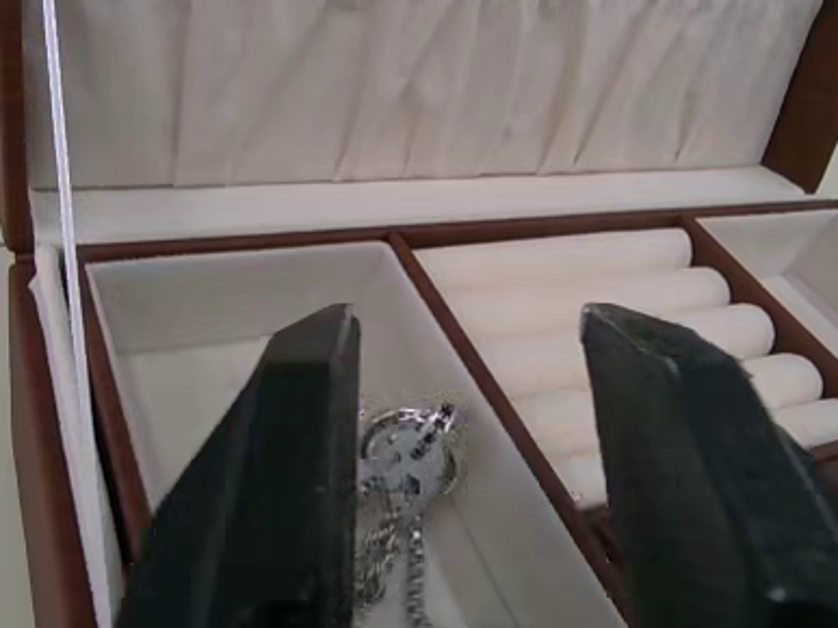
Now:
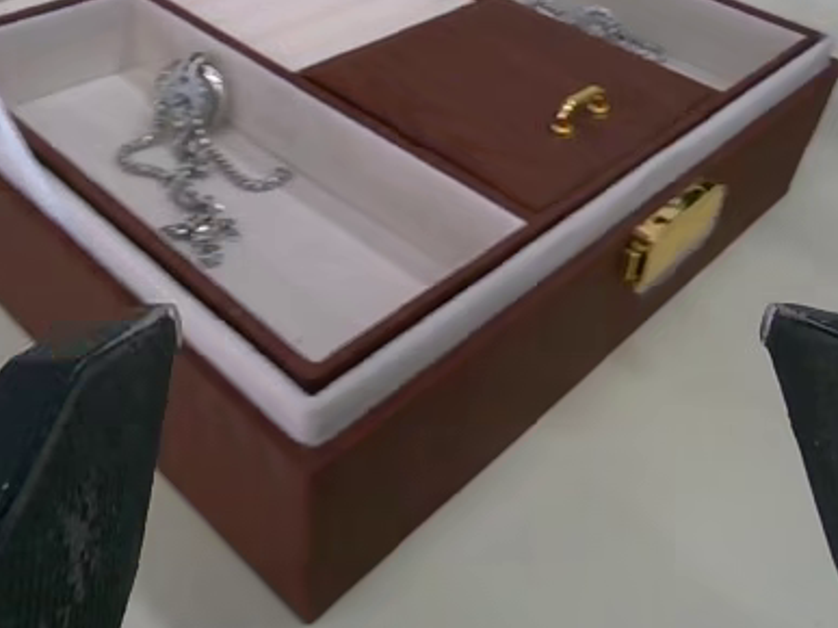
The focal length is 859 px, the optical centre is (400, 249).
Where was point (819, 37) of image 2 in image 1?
out of view
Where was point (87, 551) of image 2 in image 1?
on the gripper
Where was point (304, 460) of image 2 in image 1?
out of view
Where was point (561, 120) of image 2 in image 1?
out of view
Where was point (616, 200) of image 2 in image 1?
out of view
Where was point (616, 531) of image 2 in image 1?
out of view
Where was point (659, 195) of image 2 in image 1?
out of view
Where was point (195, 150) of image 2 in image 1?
[380, 531]
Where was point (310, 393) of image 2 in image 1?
out of view
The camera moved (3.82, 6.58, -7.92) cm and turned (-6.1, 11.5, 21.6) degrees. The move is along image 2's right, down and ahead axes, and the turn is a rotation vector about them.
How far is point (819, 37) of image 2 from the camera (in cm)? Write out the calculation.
In image 1: out of view, so can't triangulate
Estimated depth ≈ 25.3 cm
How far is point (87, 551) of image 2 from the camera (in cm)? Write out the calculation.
In image 1: it moves with the camera, so can't triangulate
Estimated depth ≈ 7.3 cm
